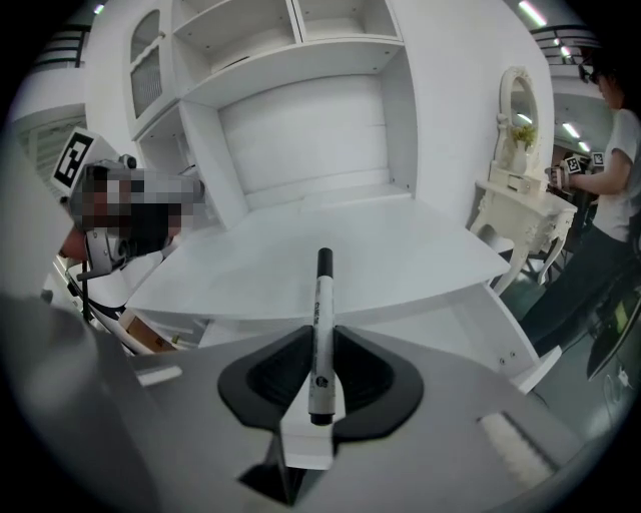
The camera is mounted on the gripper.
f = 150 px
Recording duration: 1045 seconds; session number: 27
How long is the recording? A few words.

1045 seconds

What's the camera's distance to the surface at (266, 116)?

0.480 m

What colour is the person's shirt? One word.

White

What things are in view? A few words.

Marker pen, desk with shelves, open drawer, dressing table, mirror, plant, person

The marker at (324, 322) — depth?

0.108 m

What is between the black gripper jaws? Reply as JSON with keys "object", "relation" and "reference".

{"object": "marker pen", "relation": "between", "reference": "gripper jaws"}

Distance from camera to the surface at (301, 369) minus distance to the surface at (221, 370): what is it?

0.041 m

